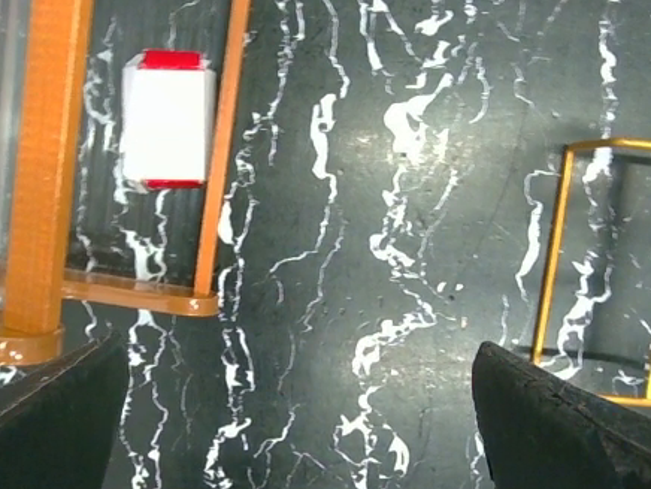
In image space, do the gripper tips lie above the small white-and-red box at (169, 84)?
No

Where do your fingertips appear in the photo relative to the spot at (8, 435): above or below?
Above

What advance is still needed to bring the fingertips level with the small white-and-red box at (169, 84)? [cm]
Around 22.6 centimetres

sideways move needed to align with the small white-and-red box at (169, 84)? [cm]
7.9 centimetres to the left

